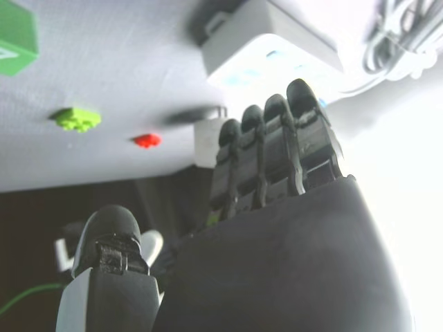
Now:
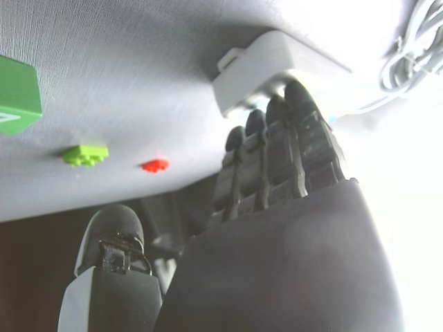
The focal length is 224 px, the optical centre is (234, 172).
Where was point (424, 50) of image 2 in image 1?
[404, 30]
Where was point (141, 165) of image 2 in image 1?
[133, 139]
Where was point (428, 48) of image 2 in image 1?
[409, 29]
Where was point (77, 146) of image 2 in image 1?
[70, 109]
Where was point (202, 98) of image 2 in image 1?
[191, 66]
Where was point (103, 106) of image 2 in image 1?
[96, 64]
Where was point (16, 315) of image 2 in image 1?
[5, 285]
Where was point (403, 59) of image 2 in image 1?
[386, 39]
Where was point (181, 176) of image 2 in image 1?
[173, 157]
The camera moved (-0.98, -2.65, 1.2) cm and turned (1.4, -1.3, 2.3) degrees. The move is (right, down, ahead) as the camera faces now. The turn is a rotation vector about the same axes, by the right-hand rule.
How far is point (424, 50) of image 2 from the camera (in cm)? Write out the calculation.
Same point in image 1: (404, 30)
Lens distortion: too large to triangulate
Depth by eye ≈ 20.1 cm
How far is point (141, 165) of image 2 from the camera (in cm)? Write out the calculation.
Same point in image 1: (133, 139)
Lens distortion: small
Without the rotation = (133, 139) rotated by (-1.4, 1.3, -2.3) degrees = (138, 149)
Parallax in y = 149 − 165 = -16 px
Pixels from centre = 149 − 172 = -23 px
Depth = (focal length × move down − pixels from centre × move ahead) ÷ parallax = (224 × (-2.65) − (-23) × 1.2) ÷ (-16) = (-593.6 − (-27.6)) ÷ (-16) = -566 ÷ (-16) = 35.4 cm
